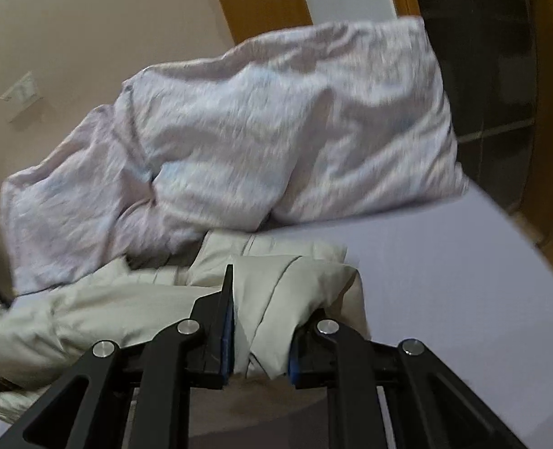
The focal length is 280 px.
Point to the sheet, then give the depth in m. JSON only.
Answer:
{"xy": [463, 294], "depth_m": 0.302}

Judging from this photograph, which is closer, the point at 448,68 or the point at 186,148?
the point at 186,148

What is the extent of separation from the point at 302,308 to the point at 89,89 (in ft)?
2.248

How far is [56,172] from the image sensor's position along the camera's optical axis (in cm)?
47.6

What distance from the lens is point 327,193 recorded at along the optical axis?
45.6 centimetres

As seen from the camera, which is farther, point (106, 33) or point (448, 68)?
point (448, 68)

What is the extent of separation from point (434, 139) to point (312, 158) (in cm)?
23.3

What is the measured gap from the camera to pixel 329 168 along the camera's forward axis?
0.449 m

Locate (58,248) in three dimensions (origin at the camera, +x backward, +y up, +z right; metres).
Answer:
(-0.514, -0.069, -0.510)

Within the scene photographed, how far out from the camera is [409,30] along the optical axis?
414 millimetres

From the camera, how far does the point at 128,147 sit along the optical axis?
19.17 inches

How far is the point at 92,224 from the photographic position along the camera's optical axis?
500 millimetres

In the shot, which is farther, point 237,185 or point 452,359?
point 237,185

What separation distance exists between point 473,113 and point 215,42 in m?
1.029

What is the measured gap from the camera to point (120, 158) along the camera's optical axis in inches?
18.99

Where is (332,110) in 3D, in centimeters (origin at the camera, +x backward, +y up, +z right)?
(-40.8, 17.6, 9.0)

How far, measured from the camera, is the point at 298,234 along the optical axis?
0.488 meters

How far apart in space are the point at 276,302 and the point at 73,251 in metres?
0.624

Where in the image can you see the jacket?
[100, 316]
